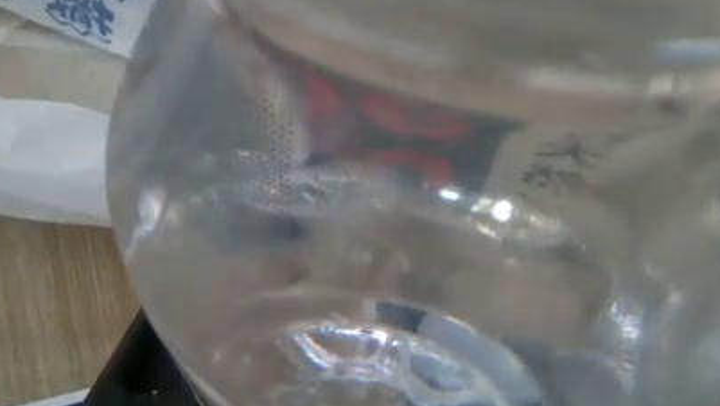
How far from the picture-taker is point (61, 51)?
0.949 feet

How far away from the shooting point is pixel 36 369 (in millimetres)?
212

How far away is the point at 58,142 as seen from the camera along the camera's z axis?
17.7 centimetres

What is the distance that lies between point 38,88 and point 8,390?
139 millimetres

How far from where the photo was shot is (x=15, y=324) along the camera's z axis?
21.3 centimetres

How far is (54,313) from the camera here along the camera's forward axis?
227 mm

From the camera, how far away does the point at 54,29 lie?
291 millimetres

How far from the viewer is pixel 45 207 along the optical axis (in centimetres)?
19.3

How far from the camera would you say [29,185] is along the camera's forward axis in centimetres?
17.6

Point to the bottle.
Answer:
[473,281]

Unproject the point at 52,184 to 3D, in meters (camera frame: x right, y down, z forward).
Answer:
(-0.097, -0.006, 0.179)

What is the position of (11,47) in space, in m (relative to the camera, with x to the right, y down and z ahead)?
(-0.161, -0.072, 0.264)
